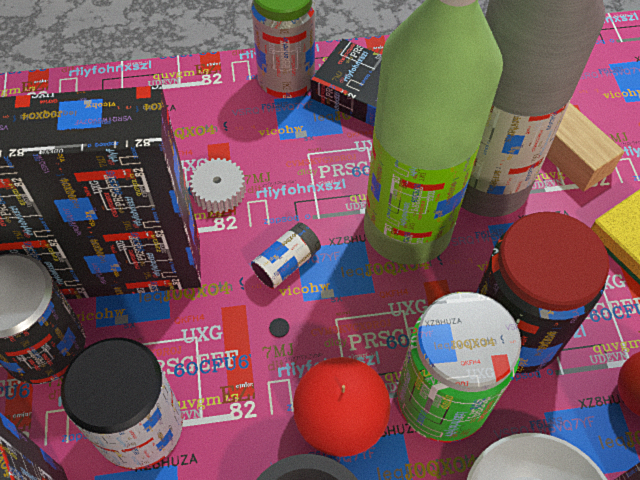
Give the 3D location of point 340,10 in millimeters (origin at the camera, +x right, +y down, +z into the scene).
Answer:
(52, -577, 1905)

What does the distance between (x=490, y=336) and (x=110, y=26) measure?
158.7 centimetres

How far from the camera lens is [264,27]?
747mm

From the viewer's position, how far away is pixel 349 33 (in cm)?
186.4

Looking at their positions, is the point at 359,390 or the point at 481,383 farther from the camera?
the point at 359,390

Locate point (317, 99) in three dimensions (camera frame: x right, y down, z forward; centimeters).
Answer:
(-0.3, -15.4, 83.0)

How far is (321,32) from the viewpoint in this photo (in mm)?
1865

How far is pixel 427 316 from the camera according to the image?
1.816ft

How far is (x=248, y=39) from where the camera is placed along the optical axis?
1851mm

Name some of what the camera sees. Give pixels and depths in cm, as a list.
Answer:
- box (97, 191): 56.6 cm

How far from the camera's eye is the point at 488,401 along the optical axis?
1.825 ft

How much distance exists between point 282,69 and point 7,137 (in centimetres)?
33.3

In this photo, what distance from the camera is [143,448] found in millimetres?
586

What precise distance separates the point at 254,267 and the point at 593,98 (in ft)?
1.40

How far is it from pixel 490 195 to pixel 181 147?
323 millimetres

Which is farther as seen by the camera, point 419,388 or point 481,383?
point 419,388

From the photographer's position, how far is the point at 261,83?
2.718 feet

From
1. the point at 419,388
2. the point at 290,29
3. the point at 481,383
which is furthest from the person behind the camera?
the point at 290,29
